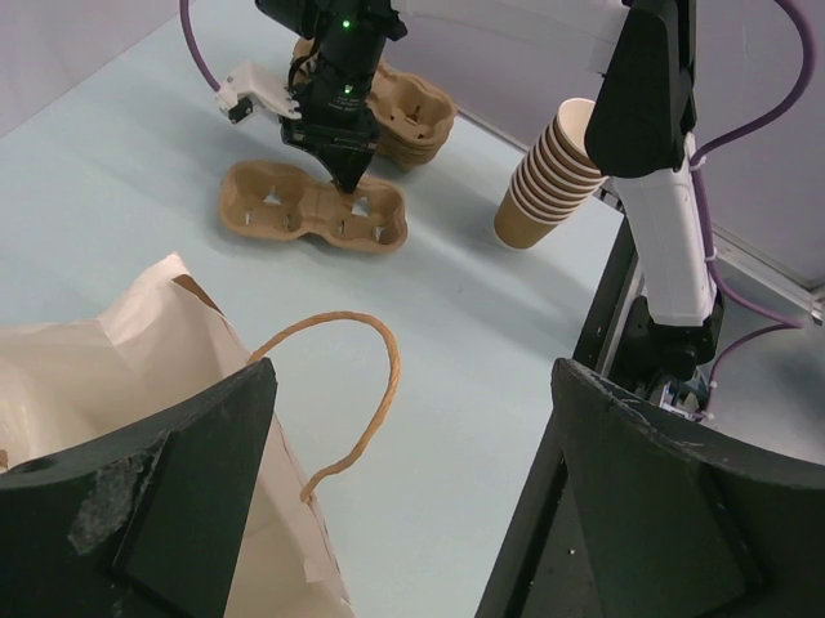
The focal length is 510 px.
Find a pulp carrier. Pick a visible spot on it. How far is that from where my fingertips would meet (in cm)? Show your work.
Where the fingertips would meet: at (410, 372), depth: about 14.9 cm
Pulp carrier: at (310, 220), depth: about 57.7 cm
Forward = object depth - fingertip depth = 57.7 - 14.9 = 42.8 cm
Right of the fingertips: about -12.1 cm
Down from the fingertips: about -12.3 cm
Distance = sqrt(forward^2 + right^2 + down^2) = sqrt(42.8^2 + (-12.1)^2 + (-12.3)^2) = 46.1 cm
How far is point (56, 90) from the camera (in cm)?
59.1
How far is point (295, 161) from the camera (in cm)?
64.9
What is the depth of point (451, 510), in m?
0.52
